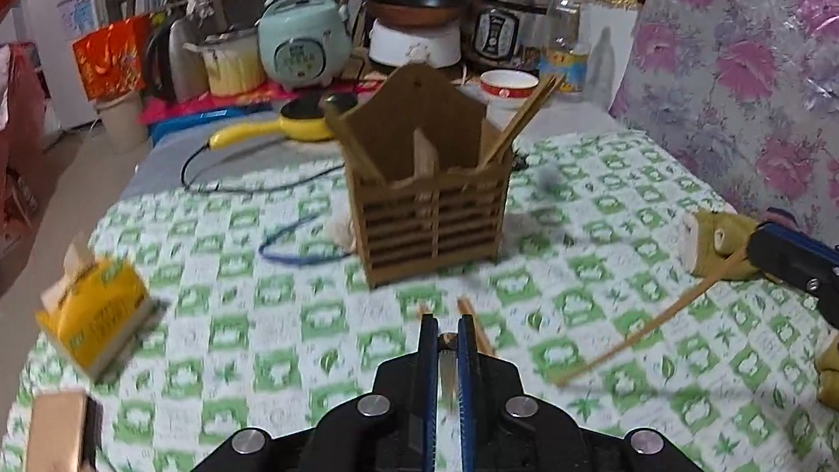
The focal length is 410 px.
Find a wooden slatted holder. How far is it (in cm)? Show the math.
Pixel: (436, 213)
Opposite edges: (403, 67), (450, 266)
Span in pixels = √((450 - 403)² + (266 - 67)²) = 204 px
True span ≈ 19.9 cm
Distance from the camera = focal length · true span / span in pixels = 410 · 19.9 / 204 = 40.0 cm
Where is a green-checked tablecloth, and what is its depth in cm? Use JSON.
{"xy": [249, 304], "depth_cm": 35.6}
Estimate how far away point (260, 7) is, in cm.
179.3
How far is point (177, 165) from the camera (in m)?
0.610
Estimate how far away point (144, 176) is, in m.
0.584
